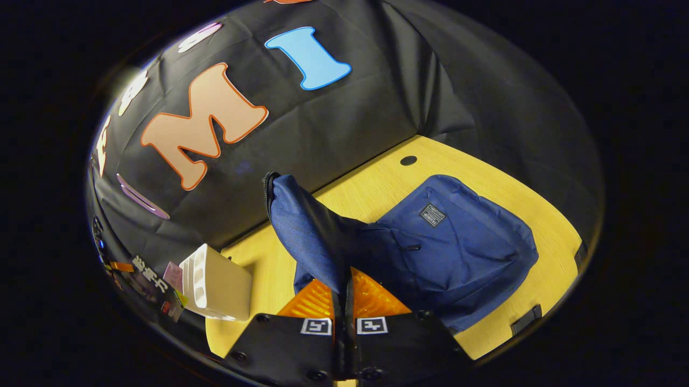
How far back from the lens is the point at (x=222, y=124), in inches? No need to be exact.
Estimated at 13 in.
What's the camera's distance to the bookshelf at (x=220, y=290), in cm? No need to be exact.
29 cm or so.
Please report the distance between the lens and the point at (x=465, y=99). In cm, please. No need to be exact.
Approximately 41 cm.
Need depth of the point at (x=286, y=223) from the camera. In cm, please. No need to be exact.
That's 11 cm.
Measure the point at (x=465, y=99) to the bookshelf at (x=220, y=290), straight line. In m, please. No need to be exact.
The distance is about 1.02 m.
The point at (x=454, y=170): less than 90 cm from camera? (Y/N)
Y
